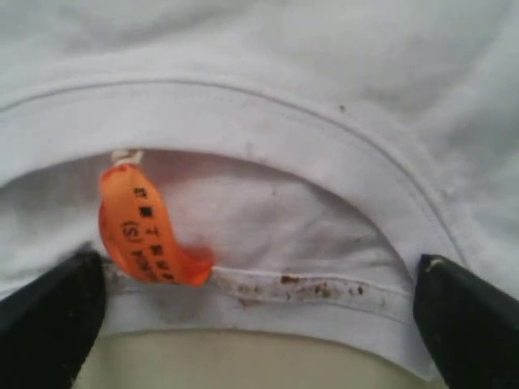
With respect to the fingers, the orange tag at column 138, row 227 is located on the left.
